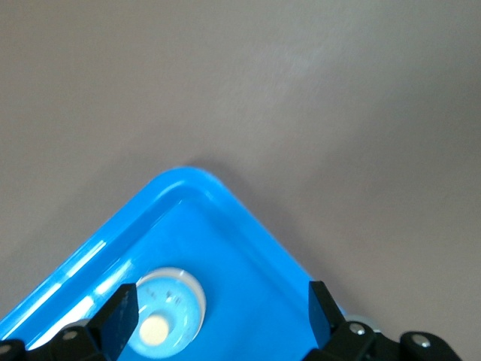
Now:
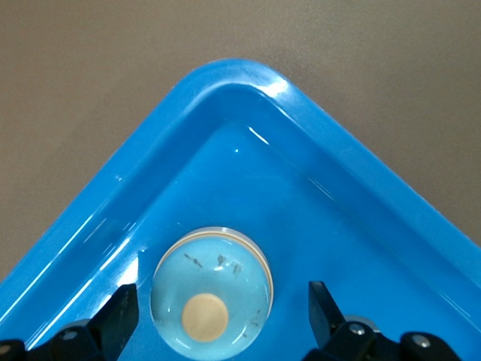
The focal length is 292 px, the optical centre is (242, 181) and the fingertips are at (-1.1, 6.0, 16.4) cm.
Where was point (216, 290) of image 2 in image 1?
[163, 314]
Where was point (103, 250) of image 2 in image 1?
[94, 280]
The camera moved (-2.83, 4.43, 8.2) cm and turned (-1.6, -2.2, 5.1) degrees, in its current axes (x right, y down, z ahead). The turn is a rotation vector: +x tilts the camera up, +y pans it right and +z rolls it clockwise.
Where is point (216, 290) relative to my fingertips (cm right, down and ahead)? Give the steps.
Match in image 1: (163, 314)
Lens distortion: small
Without the rotation = (163, 314) rotated by (1.6, 2.2, -5.1) degrees = (187, 309)
Disparity in x = 187 - 216 = -29 px
Pixels from centre = 187 - 242 = -55 px
Depth = (focal length * move right - pixels from centre * move ahead) / disparity = (292 * (-2.83) - (-55) * 8.2) / (-29) = (-826.36 - (-451)) / (-29) = -375.36 / (-29) = 12.9 cm
Right of the camera = (x - centre x) * depth / focal length = (216 - 242) * 12.9 / 292 = -1.1 cm
Down from the camera = (y - centre y) * depth / focal length = (290 - 181) * 12.9 / 292 = 4.8 cm
Offset = (right, down, depth) - fingertips = (-1.1, 4.8, 12.9) - (-1.1, 6.0, 16.4) = (0.0, -1.2, -3.5) cm
Is that point where the fingertips would close? maybe
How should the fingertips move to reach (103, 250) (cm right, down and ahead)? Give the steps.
Match in image 1: (94, 280)
Lens distortion: small
Without the rotation = (94, 280) rotated by (1.6, 2.2, -5.1) degrees = (118, 281)
Disparity in y = 281 - 250 = 31 px
Pixels from centre = 281 - 181 = 100 px
Depth = (focal length * move down - pixels from centre * move ahead) / disparity = (292 * 4.43 - 100 * 8.2) / 31 = (1293.56 - 820) / 31 = 473.56 / 31 = 15.3 cm
Right of the camera = (x - centre x) * depth / focal length = (103 - 242) * 15.3 / 292 = -7.3 cm
Down from the camera = (y - centre y) * depth / focal length = (250 - 181) * 15.3 / 292 = 3.6 cm
Offset = (right, down, depth) - fingertips = (-7.3, 3.6, 15.3) - (-1.1, 6.0, 16.4) = (-6.2, -2.4, -1.1) cm
Is that point where the fingertips would close? no
